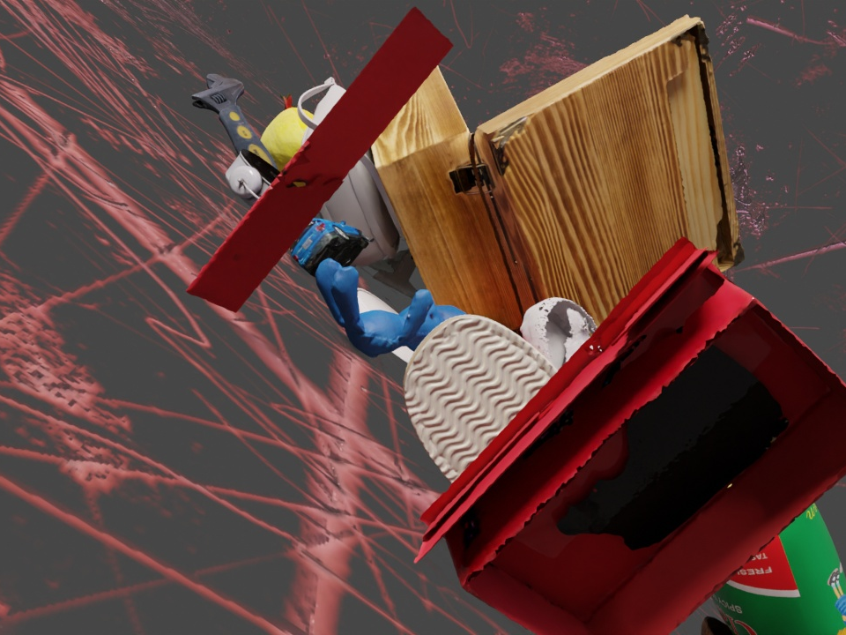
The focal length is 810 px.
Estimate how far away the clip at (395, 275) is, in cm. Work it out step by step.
Edges: (407, 249), (407, 296)
Real size ≈ 6.0 cm
Size in pixels = 296 - 249 = 47 px
Depth = focal length · real size / size in pixels = 810 · 6.0 / 47 = 103.4 cm
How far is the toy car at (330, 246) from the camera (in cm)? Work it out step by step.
Edges: (346, 224), (308, 273)
Real size ≈ 6.1 cm
Size in pixels = √((346 - 308)² + (273 - 224)²) = 62 px
Depth = focal length · real size / size in pixels = 810 · 6.1 / 62 = 79.7 cm
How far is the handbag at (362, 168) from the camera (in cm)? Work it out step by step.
Edges: (307, 89), (377, 260)
Real size ≈ 21.6 cm
Size in pixels = √((377 - 307)² + (260 - 89)²) = 185 px
Depth = focal length · real size / size in pixels = 810 · 21.6 / 185 = 94.6 cm
